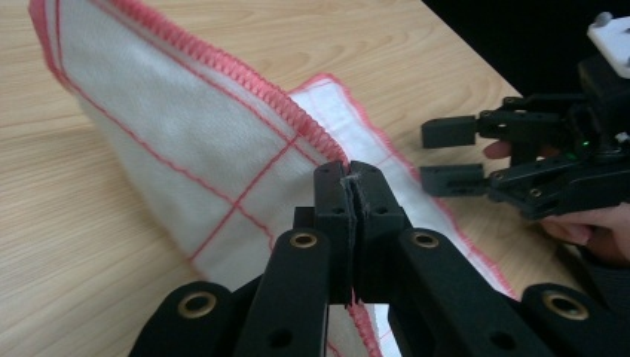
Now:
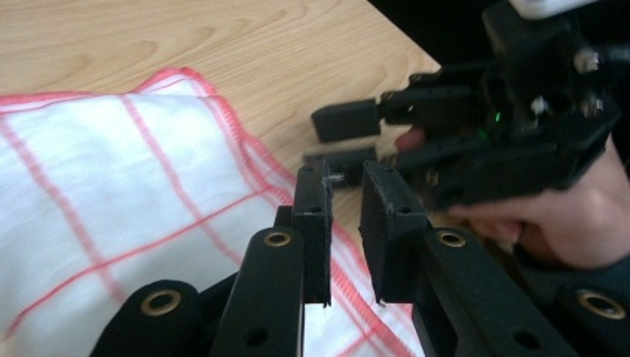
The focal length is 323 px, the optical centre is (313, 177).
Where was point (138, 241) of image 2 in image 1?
hidden
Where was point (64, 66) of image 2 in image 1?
[256, 66]
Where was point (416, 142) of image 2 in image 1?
[508, 144]
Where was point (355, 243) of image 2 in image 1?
[453, 217]
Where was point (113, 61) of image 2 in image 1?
[283, 65]
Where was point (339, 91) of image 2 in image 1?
[435, 103]
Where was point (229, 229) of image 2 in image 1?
hidden
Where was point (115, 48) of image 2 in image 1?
[283, 56]
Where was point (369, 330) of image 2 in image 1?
hidden
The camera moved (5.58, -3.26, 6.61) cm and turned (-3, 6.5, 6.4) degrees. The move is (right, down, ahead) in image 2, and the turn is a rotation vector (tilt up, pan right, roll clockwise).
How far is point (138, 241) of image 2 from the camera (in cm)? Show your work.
In image 1: hidden, so can't triangulate
Depth by eye ≈ 14.8 cm
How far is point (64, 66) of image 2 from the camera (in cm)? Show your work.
In image 1: (256, 66)
Lens distortion: small
Corrected for the turn = (256, 66) rotated by (3, -6.5, -6.4) degrees = (202, 53)
Shift in x = 202 − 64 = 138 px
Pixels from centre = 202 − 313 = -111 px
Depth = (focal length × move right − pixels from centre × move ahead) ÷ shift = (323 × 5.58 − (-111) × 6.61) ÷ 138 = (1802.34 − (-733.71)) ÷ 138 = 2536.05 ÷ 138 = 18.4 cm
